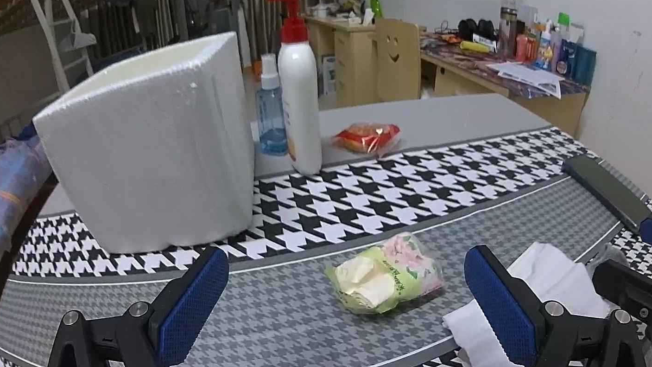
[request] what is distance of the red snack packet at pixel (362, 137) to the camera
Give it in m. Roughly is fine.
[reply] I'd estimate 0.36 m.
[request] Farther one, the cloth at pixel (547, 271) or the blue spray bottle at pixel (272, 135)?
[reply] The blue spray bottle, it's more distant.
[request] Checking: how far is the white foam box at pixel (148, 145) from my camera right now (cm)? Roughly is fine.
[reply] It's roughly 17 cm from the lens.
